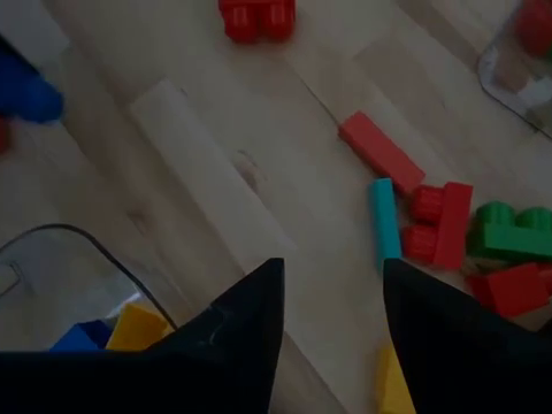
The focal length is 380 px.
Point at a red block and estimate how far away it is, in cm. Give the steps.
Location: (360, 132)
Edge pixels: (346, 120), (416, 188)
Size in the image = √((416 - 346)² + (188 - 120)²) = 98 px
Actual size ≈ 7.8 cm
Distance from the camera = focal length × actual size / size in the image = 380 × 7.8 / 98 = 30.2 cm
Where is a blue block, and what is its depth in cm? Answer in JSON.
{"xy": [381, 189], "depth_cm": 28.3}
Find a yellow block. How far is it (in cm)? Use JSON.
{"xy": [393, 395], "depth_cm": 25.1}
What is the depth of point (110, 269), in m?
0.296
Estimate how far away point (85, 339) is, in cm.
25.2
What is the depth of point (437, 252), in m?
0.269
